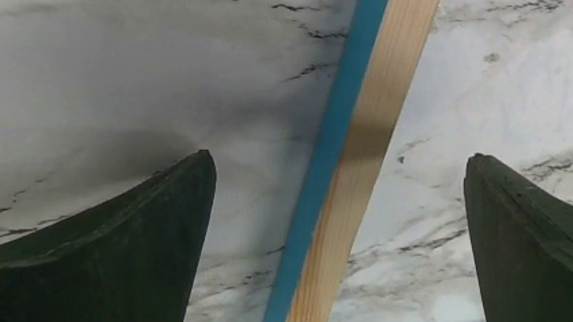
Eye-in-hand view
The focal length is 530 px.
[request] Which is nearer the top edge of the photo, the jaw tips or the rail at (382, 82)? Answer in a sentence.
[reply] The rail at (382, 82) is nearer the top of the photo than the jaw tips.
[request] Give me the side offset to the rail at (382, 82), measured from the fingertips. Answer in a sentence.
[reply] Laterally, the rail at (382, 82) lies away from the gripper tips by 0.4 inches to the right.
